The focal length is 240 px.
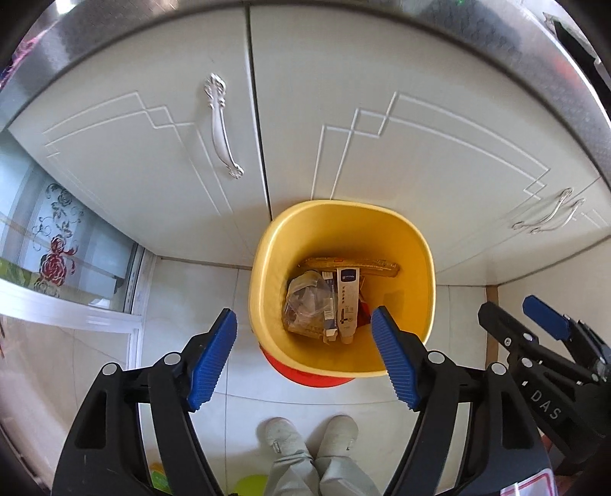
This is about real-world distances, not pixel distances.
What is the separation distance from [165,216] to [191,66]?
323 millimetres

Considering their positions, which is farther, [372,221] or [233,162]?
[372,221]

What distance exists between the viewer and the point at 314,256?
1.440ft

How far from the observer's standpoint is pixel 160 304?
0.69m

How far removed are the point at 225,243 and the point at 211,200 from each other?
20.1 cm

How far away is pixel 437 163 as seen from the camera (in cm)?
19.5

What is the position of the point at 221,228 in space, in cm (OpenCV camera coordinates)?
(-15.5, -4.1, 42.1)

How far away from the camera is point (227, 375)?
0.64m

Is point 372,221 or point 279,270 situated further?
point 279,270

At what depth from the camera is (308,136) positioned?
0.633 ft

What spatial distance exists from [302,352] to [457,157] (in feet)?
1.14

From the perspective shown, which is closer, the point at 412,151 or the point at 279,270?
the point at 412,151

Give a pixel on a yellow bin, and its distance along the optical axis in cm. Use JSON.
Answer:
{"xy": [420, 267], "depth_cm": 28.6}

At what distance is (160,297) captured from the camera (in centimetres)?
69.5

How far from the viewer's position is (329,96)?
149mm

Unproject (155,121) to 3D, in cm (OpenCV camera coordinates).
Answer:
(-14.4, -12.5, 16.7)

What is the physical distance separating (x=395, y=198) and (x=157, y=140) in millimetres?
285

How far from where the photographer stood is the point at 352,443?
0.53m
